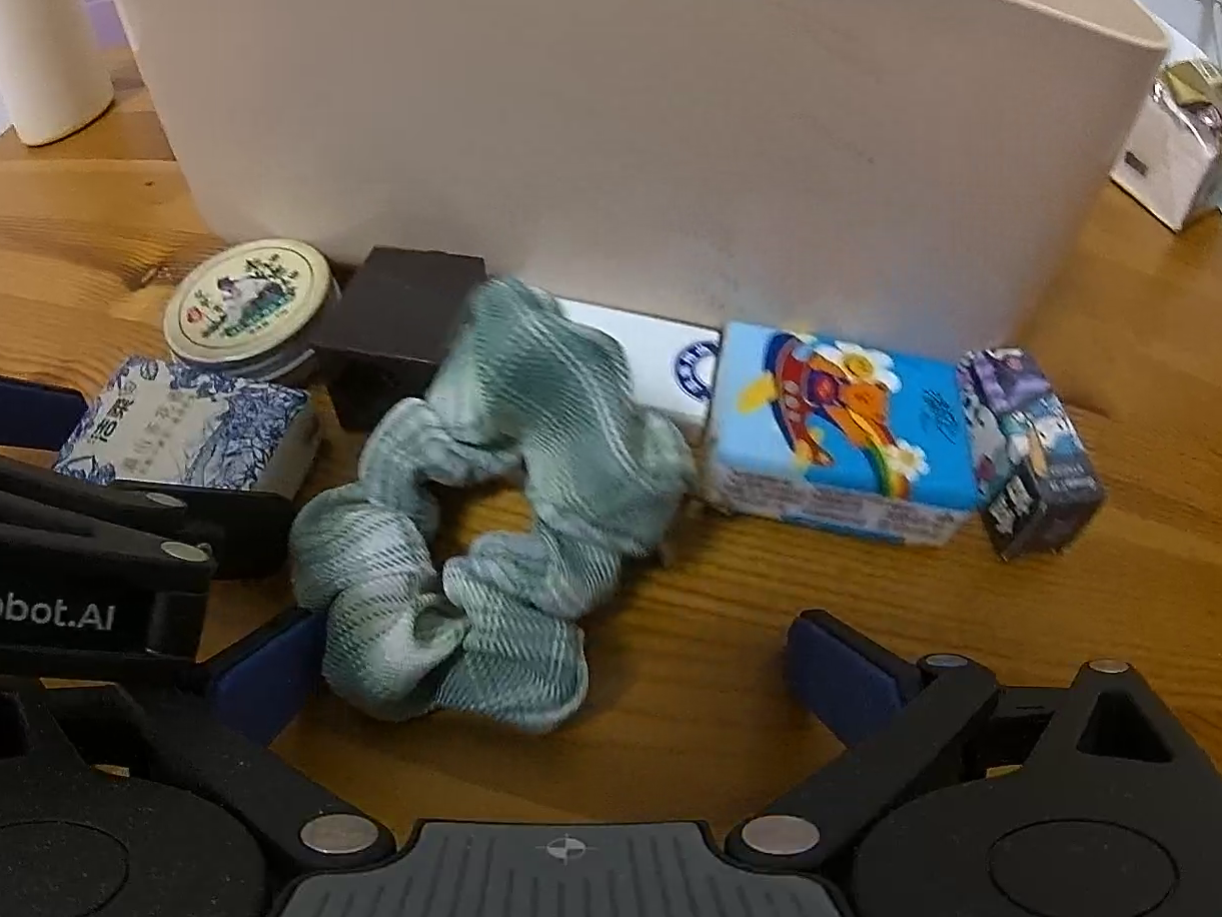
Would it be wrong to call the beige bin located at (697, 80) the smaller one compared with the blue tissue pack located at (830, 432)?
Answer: Yes.
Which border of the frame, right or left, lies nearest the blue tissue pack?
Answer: Right.
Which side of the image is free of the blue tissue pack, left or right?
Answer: Left.
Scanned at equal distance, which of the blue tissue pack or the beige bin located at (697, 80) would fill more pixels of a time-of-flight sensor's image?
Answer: The beige bin.
